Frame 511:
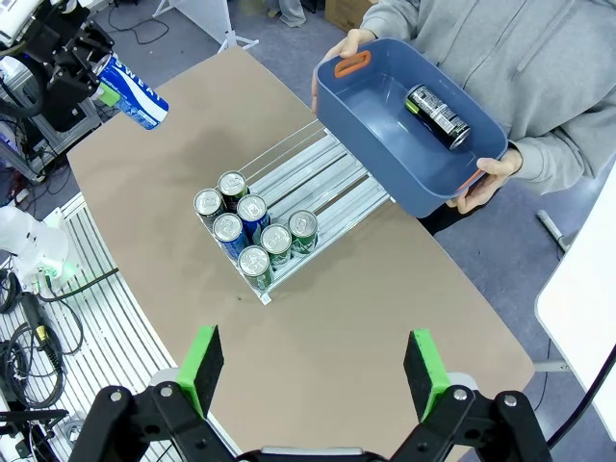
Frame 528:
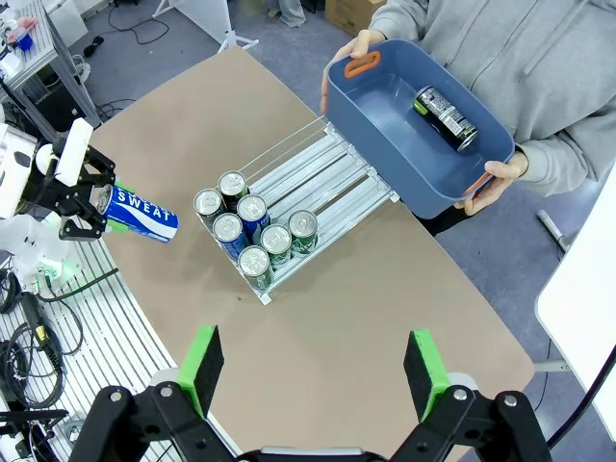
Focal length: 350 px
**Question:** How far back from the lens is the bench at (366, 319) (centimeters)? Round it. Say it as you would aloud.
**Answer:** sixty-eight centimetres

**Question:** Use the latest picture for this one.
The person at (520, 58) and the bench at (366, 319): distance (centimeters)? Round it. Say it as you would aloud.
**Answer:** fifty-seven centimetres

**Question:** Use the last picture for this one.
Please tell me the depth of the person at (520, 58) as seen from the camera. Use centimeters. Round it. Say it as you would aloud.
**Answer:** forty-five centimetres

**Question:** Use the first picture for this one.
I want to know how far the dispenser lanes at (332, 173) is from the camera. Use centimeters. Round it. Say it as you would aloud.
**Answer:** seventy-seven centimetres

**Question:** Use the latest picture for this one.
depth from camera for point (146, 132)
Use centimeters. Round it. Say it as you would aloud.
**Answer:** eighty centimetres

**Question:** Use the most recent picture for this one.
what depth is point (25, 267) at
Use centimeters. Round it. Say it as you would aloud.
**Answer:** seventy centimetres

